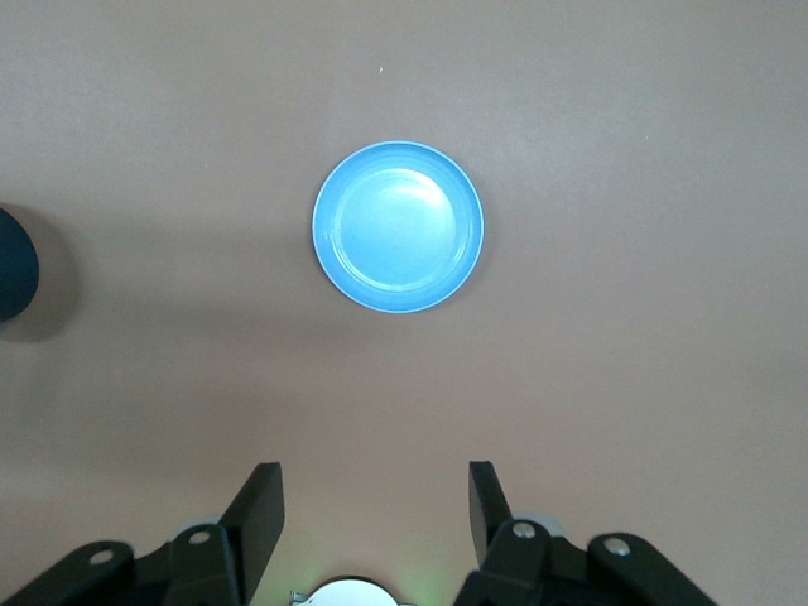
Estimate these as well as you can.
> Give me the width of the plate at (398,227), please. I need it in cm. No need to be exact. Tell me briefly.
Close to 20 cm.
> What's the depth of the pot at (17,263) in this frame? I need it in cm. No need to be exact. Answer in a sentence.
It's 56 cm away.
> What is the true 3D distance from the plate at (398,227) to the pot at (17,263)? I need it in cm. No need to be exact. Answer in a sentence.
That's roughly 44 cm.
